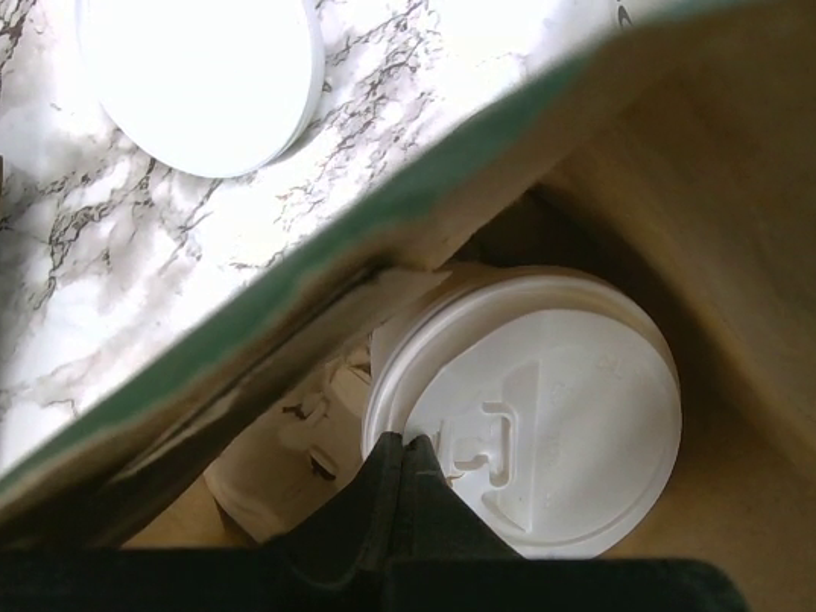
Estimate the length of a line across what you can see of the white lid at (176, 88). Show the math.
Actual span: about 9.0 cm
Edge pixels: (96, 88), (319, 88)
Span in pixels = 319 - 96 = 223 px
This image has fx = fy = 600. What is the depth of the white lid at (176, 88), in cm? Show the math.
Distance from the camera = focal length * actual span / span in pixels = 600 * 9.0 / 223 = 24.2 cm
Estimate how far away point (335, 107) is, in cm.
26.3
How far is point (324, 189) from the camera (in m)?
0.276
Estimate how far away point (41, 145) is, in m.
0.266
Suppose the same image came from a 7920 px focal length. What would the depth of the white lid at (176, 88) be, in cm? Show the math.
Distance from the camera = focal length * actual span / span in pixels = 7920 * 9.0 / 223 = 319.6 cm
